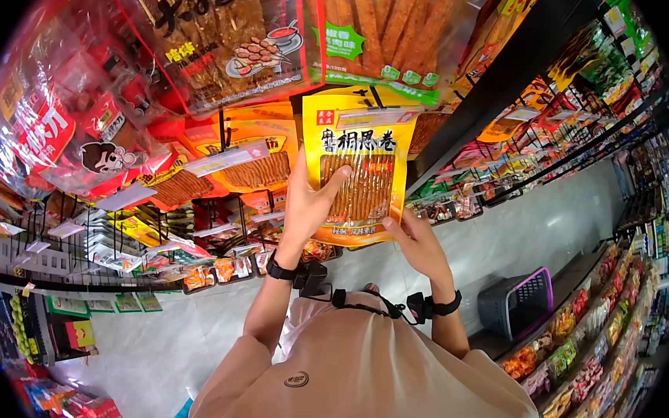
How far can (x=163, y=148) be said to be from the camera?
20.8 centimetres

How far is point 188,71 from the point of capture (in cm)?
16.2

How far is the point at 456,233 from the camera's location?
1.819 metres

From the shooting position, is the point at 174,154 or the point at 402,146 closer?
the point at 174,154

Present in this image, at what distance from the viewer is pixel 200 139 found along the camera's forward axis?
0.300m

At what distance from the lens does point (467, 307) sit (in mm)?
1553

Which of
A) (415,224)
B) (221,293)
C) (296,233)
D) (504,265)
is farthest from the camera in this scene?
(504,265)

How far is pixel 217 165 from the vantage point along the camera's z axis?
10.34 inches

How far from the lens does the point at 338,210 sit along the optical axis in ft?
1.297

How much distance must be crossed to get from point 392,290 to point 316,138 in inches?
63.07

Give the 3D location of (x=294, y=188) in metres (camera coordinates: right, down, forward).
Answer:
(-0.058, -0.030, 0.345)

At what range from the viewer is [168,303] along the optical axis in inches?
56.88

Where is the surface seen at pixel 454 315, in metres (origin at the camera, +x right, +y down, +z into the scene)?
(0.227, 0.201, 0.381)

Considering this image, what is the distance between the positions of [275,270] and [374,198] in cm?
19.9

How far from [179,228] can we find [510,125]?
103.4 centimetres

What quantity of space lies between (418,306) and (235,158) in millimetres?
379

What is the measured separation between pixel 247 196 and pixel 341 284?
1.369m

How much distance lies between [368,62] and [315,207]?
8.29 inches

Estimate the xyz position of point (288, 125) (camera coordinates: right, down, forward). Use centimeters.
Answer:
(-6.2, -11.3, 30.7)

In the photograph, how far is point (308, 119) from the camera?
30.9 centimetres

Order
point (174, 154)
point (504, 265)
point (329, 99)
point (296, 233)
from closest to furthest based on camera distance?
point (174, 154) < point (329, 99) < point (296, 233) < point (504, 265)

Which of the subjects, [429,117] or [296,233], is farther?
[429,117]
